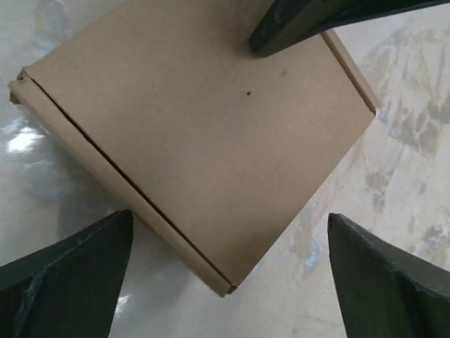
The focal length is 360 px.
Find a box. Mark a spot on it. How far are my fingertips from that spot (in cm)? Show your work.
Where the fingertips would meet: at (228, 221), depth ≈ 14.8 cm
Box: at (215, 139), depth ≈ 13.1 cm
Ahead = object depth − fingertip depth = 13.1 − 14.8 = -1.7 cm
Right of the fingertips ≈ -0.4 cm
Down from the fingertips ≈ -3.2 cm
Total distance = √(ahead² + right² + down²) = √((-1.7)² + (-0.4)² + (-3.2)²) = 3.6 cm
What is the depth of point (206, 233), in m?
0.128
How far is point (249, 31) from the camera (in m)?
0.137
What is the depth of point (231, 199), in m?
0.133
